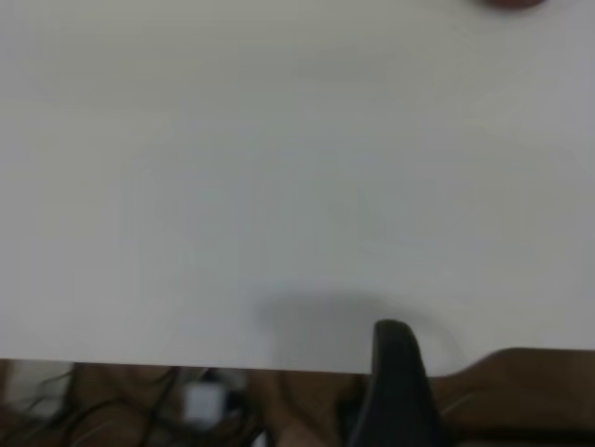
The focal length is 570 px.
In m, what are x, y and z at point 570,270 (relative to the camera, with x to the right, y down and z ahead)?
(0.202, 0.031, 0.436)

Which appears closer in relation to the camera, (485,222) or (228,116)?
(485,222)

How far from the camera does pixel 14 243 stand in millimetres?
492

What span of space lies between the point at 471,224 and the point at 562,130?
0.10m

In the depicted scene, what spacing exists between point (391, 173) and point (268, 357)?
0.18m

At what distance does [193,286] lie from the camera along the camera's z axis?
0.47m

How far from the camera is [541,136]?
1.489 ft

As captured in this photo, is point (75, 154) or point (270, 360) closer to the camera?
point (270, 360)

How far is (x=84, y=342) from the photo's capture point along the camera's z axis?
1.554 ft

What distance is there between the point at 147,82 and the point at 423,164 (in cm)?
24.7

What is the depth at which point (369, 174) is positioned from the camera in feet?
1.52

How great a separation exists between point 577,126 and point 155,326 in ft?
1.22

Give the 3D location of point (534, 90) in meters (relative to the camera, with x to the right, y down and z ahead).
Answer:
(0.184, -0.112, 0.460)

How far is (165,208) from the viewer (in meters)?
0.48

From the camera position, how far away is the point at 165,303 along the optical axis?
470 mm

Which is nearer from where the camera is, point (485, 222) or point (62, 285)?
point (485, 222)

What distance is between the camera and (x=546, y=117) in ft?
1.50

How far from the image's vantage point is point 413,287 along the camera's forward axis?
1.471 feet

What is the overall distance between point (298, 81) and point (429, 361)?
0.25 meters

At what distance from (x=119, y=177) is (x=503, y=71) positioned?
0.33 meters

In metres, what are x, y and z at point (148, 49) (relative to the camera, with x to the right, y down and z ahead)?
(-0.136, -0.158, 0.501)
